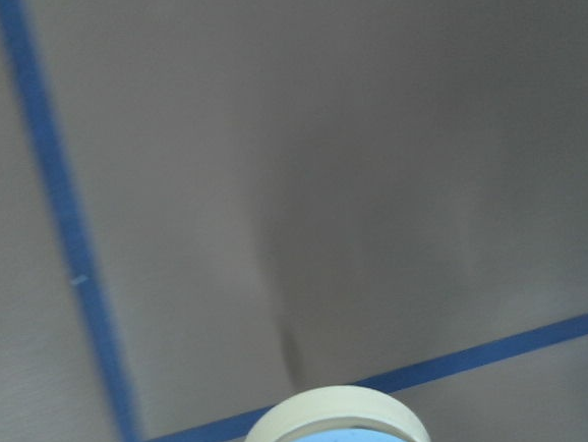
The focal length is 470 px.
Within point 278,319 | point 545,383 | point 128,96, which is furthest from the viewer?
point 545,383

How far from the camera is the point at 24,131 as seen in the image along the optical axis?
167 mm

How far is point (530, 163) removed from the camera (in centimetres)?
18.8

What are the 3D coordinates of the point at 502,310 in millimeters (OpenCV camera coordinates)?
(90, 38, 201)

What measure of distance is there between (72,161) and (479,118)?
15.2 cm

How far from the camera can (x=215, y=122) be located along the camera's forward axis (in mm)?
171

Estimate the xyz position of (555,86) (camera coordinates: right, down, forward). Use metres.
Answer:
(0.102, -0.053, 0.183)

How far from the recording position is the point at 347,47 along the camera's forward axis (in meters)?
0.171

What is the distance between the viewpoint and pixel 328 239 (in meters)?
0.185

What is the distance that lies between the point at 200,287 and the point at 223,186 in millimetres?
40

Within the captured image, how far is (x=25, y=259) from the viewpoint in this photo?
17.5 centimetres

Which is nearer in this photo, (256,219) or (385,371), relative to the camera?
(256,219)

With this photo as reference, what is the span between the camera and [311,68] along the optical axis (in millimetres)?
171

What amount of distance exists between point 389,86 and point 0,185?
0.472 feet

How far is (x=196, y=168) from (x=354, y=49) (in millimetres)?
72

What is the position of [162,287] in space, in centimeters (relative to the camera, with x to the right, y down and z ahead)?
(-5.0, 2.6, 18.2)

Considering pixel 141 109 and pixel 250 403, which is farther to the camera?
pixel 250 403

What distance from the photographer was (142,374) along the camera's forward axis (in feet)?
0.626

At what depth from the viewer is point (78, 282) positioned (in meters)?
0.180

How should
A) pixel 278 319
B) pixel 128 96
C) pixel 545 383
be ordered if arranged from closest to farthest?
pixel 128 96 → pixel 278 319 → pixel 545 383

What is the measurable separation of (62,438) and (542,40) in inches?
9.65

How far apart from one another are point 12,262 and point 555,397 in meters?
0.239

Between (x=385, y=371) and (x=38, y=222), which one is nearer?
(x=38, y=222)
